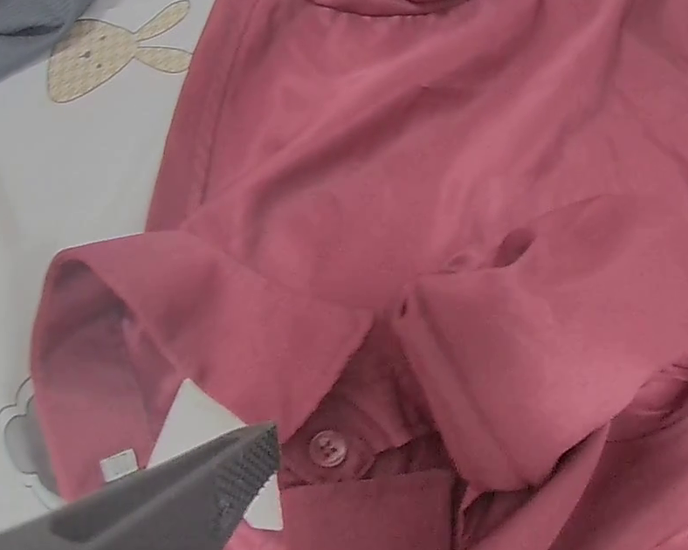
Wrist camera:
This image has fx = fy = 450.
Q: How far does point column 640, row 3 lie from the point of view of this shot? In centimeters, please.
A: Around 22.9cm.
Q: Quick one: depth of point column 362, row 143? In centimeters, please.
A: Around 18.1cm.
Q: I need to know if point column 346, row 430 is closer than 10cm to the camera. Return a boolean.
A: False
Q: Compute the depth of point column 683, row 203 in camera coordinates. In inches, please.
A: Around 7.1in.
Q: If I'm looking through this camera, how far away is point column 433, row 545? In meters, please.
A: Around 0.134m.
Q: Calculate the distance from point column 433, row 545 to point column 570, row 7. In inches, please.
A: Around 11.2in.
